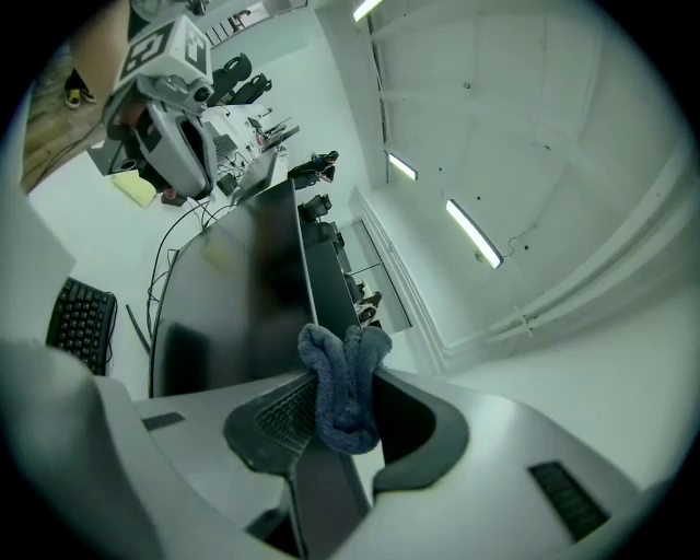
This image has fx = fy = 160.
camera proximity the cloth at [343, 388] vs the screen at [235, 295]:
the cloth
pixel [357, 164] vs pixel [200, 307] depth delta:
407.8 centimetres
depth at pixel [270, 362]:
13.2 centimetres
pixel [488, 284] camera depth:
240.6 centimetres
pixel [282, 305] camera depth:
15.9 centimetres
pixel [459, 153] range from camera:
195.7 centimetres
camera-to-pixel [321, 188] distance:
453.9 centimetres
